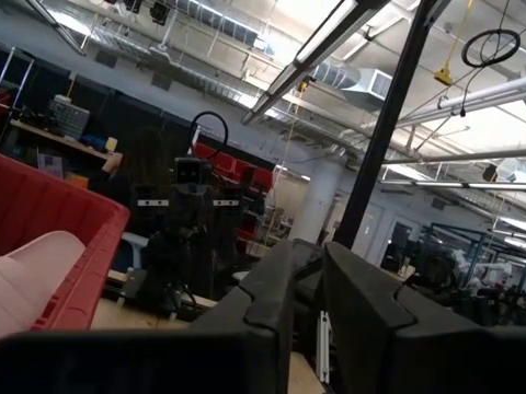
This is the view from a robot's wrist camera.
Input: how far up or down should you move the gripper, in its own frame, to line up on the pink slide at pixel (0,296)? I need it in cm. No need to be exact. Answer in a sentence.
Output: Aligning the fingers with the pink slide at pixel (0,296), as seen in the wrist camera, takes a vertical move of 17 centimeters down.
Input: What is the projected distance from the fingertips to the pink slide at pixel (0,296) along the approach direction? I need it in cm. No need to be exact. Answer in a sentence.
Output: In the pointing direction, the distance still to close between the jaws and the pink slide at pixel (0,296) is 23 centimeters.
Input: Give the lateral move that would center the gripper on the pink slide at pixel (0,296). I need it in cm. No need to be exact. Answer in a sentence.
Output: Relative to the jaws, the side-to-side position of the pink slide at pixel (0,296) is 31 centimeters to the left.
